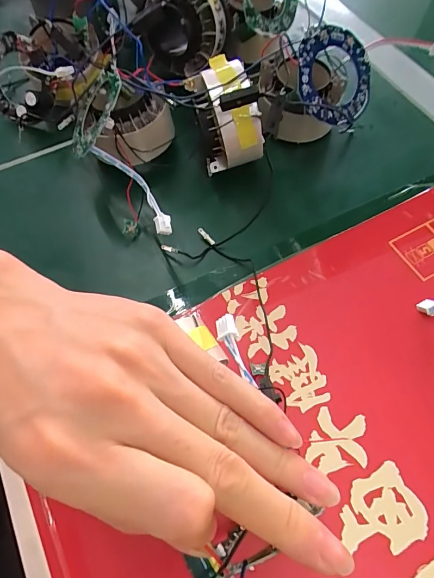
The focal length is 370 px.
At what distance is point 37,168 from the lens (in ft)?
1.015

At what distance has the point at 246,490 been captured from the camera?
0.124 meters

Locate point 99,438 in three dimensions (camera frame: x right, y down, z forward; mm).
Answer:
(-36, 46, 114)

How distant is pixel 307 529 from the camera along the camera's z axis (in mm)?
127

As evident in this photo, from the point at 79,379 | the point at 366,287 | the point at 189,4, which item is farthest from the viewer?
the point at 189,4

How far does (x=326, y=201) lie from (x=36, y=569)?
0.942 feet

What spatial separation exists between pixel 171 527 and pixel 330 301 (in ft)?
0.578

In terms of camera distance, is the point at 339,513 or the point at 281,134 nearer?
the point at 339,513

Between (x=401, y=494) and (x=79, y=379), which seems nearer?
(x=79, y=379)

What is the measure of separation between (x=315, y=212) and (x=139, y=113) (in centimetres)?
14.5

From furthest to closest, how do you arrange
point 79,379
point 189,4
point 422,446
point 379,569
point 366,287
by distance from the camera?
1. point 189,4
2. point 366,287
3. point 422,446
4. point 379,569
5. point 79,379

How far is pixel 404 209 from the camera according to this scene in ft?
0.917

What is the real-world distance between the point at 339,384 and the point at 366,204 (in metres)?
0.141

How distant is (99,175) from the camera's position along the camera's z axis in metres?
0.303

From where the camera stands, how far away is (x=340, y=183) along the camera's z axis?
294 mm

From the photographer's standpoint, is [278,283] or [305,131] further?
[305,131]

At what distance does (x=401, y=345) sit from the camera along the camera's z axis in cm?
23.6

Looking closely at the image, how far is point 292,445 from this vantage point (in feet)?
0.487

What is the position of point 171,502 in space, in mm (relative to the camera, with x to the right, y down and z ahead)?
(-13, 61, 107)

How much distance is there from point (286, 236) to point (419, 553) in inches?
7.74

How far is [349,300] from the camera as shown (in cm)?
24.8

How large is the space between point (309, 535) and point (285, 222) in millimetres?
199

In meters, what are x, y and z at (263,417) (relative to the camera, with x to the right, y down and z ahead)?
(0.018, 0.050, 0.146)
